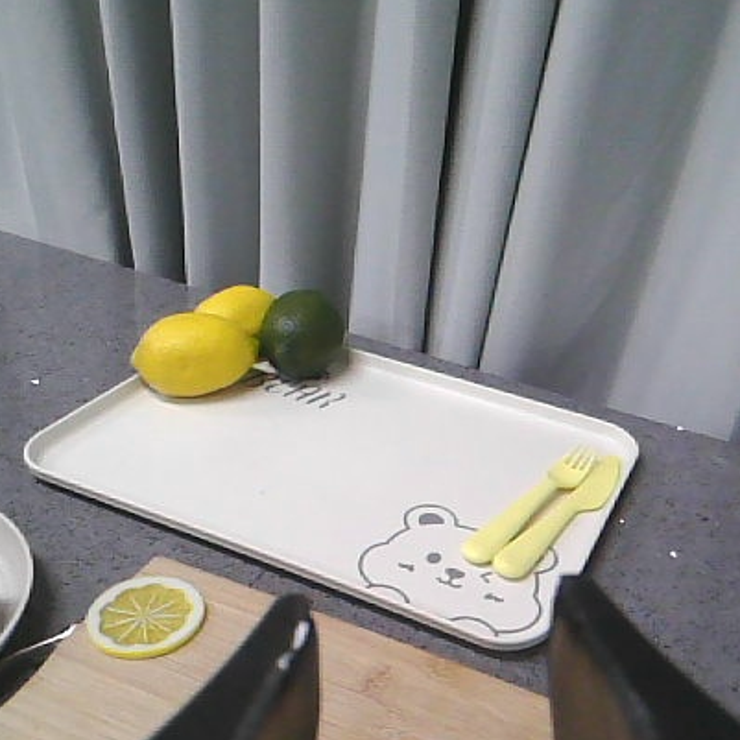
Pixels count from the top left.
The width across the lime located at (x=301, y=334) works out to 0.069 metres.
